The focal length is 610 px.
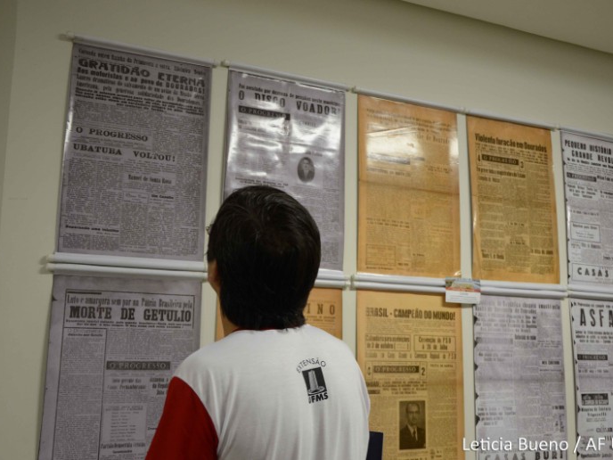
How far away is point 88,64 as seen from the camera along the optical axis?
1.83 meters

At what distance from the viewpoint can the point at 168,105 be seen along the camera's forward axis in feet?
6.27

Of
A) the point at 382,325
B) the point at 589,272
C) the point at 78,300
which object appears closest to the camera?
the point at 78,300

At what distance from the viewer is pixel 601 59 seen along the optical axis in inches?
106

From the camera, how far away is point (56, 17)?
182 centimetres

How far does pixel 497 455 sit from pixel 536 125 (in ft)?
4.25

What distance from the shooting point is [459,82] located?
7.82ft

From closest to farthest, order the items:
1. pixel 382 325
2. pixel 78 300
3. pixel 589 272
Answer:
pixel 78 300 → pixel 382 325 → pixel 589 272

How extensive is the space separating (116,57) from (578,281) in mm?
1904

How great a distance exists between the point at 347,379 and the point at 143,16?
56.2 inches

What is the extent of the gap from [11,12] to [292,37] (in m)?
0.87

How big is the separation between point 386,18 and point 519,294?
116 cm

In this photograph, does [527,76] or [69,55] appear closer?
[69,55]

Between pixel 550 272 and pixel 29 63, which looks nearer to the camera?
pixel 29 63

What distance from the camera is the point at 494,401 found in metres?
2.21

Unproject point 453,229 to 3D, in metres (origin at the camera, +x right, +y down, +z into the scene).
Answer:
(0.54, 0.00, 2.26)

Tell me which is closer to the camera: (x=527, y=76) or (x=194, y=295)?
(x=194, y=295)

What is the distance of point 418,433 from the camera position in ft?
6.81

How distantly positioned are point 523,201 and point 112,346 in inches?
63.5

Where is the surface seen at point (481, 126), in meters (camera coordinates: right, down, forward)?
(0.68, -0.41, 2.38)

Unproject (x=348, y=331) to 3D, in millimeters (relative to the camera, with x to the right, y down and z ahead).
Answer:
(142, 338, 2048)

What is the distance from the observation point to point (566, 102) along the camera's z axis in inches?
102

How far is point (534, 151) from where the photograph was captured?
2.47 metres
